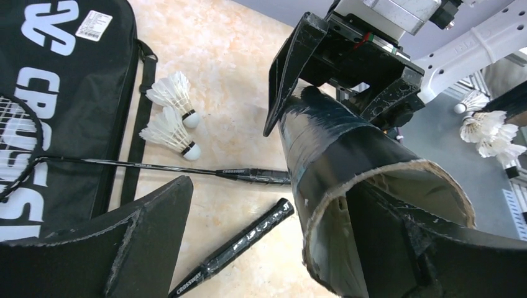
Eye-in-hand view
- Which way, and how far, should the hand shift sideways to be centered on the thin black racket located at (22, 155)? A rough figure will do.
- 30 centimeters to the left.
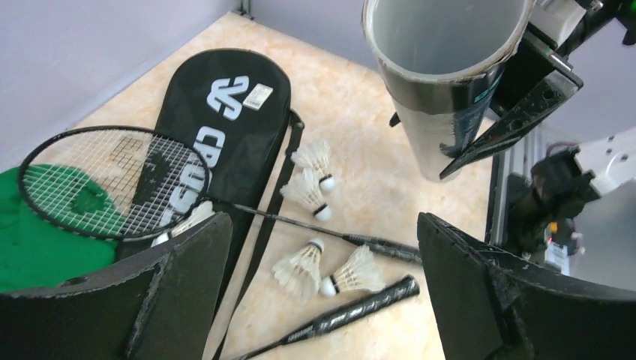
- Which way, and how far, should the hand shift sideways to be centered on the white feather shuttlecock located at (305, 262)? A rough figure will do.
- 2 centimeters to the left.
